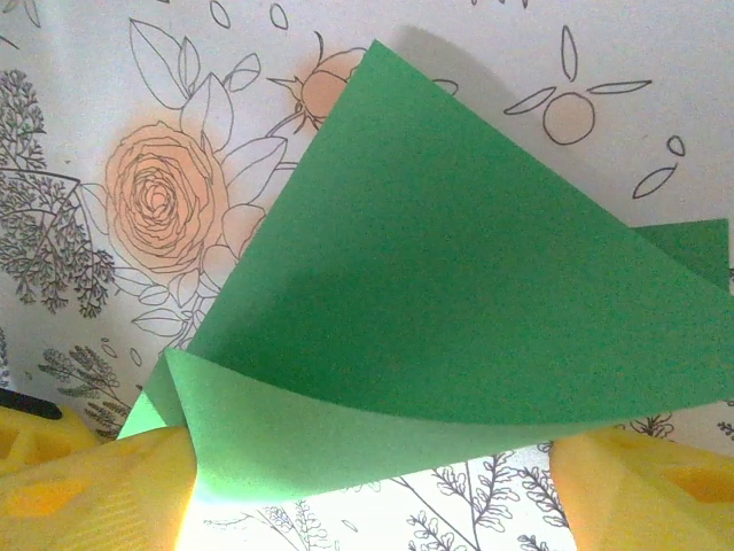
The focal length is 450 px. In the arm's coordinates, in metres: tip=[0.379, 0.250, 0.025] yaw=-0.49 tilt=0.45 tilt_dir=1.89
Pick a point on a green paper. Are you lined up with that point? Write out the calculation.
Green paper: at (431, 304)
Spot straight below the gripper: (376, 445)
Offset right in the picture ≈ 0.010 m
Offset up in the picture ≈ 0.029 m
Picture right, in the arm's axes = (cos(yaw), sin(yaw)) = (cos(-0.49), sin(-0.49)) = (0.882, -0.471)
Picture up, in the arm's axes = (-sin(yaw), cos(yaw)) = (0.471, 0.882)
Move = offset right · picture right + offset up · picture up = 0.010 · (0.882, -0.471) + 0.029 · (0.471, 0.882) = (0.022, 0.021) m
Goal = tip + move = (0.379, 0.250) + (0.022, 0.021) = (0.401, 0.271) m
Distance to move = √(0.022² + 0.021²) = 0.030 m
Lined up (within 0.02 m)? 0.030 ≥ 0.02, so no
